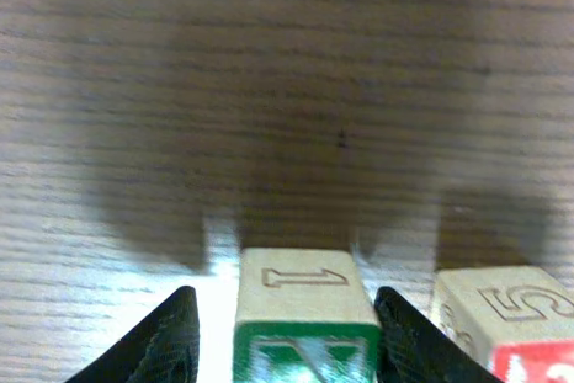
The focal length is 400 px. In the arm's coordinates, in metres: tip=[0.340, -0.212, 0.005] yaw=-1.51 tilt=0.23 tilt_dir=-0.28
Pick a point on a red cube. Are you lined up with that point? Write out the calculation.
Red cube: at (525, 324)
Going straight down, the gripper lands at: (277, 310)
Offset right in the image ≈ 0.054 m
Offset up in the image ≈ 0.003 m
Image right, in the arm's axes = (cos(yaw), sin(yaw)) = (cos(-1.51), sin(-1.51)) = (0.061, -0.998)
Image up, in the arm's axes = (-sin(yaw), cos(yaw)) = (0.998, 0.061)
Move = offset right * image right + offset up * image up = 0.054 * (0.061, -0.998) + 0.003 * (0.998, 0.061) = (0.006, -0.054) m
Goal = tip + move = (0.340, -0.212) + (0.006, -0.054) = (0.346, -0.266) m
Distance to move = sqrt(0.006^2 + (-0.054)^2) = 0.054 m
Lined up (within 0.02 m)? 0.054 >= 0.02, so no
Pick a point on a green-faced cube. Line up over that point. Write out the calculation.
Green-faced cube: at (301, 315)
Going straight down, the gripper lands at: (277, 310)
Offset right in the image ≈ 0.004 m
Offset up in the image ≈ 0.010 m
Image right, in the arm's axes = (cos(yaw), sin(yaw)) = (cos(-1.51), sin(-1.51)) = (0.061, -0.998)
Image up, in the arm's axes = (-sin(yaw), cos(yaw)) = (0.998, 0.061)
Move = offset right * image right + offset up * image up = 0.004 * (0.061, -0.998) + 0.010 * (0.998, 0.061) = (0.010, -0.003) m
Goal = tip + move = (0.340, -0.212) + (0.010, -0.003) = (0.350, -0.215) m
Distance to move = sqrt(0.010^2 + (-0.003)^2) = 0.010 m
Lined up before moving (within 0.02 m)? 0.010 < 0.02, so yes
